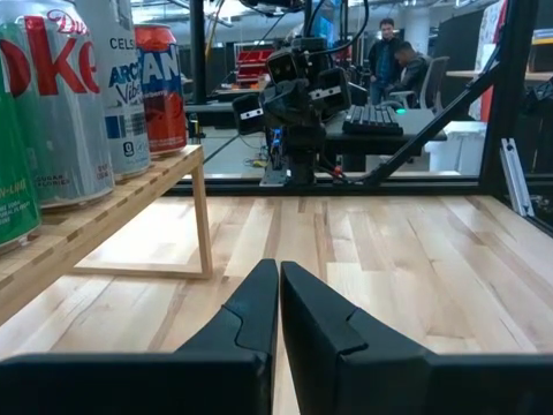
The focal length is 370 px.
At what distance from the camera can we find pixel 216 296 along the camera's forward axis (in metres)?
0.427

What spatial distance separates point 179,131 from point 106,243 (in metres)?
0.298

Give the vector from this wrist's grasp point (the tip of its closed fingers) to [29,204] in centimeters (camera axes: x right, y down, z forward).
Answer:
(-12.1, -2.1, 6.1)

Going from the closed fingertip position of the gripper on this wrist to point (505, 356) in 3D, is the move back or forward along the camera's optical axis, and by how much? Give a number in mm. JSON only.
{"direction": "back", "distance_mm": 73}

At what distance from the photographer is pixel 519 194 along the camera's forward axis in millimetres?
658

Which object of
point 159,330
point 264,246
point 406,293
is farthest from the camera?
point 264,246

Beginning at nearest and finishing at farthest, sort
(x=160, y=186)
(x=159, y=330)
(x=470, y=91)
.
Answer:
(x=160, y=186) < (x=159, y=330) < (x=470, y=91)

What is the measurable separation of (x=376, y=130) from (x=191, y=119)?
57.8 centimetres

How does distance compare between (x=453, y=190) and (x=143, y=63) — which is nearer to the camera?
(x=143, y=63)

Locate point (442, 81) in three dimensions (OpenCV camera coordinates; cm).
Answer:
(151.0, -115.3, 354.4)

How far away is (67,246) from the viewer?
183mm

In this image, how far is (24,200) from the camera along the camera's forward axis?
167 mm

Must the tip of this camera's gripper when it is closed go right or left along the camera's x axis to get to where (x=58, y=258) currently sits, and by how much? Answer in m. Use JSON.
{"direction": "left", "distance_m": 0.108}

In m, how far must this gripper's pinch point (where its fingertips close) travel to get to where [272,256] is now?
0.413

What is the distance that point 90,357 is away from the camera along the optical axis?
0.033m

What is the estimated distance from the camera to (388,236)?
1.885ft

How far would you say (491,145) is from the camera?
0.712m

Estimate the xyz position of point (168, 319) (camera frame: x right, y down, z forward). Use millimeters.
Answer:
(-115, 119, 386)

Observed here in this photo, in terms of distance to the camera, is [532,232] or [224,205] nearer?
[532,232]

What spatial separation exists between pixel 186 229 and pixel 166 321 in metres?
0.247

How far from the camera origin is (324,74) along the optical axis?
1.989 ft

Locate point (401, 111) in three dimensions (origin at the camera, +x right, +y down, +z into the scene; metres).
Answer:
(0.446, -0.346, 1.386)

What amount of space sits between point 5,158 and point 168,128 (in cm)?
20.7

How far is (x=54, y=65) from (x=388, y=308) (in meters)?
0.367

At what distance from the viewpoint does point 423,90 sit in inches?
139.05

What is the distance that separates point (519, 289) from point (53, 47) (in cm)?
49.3
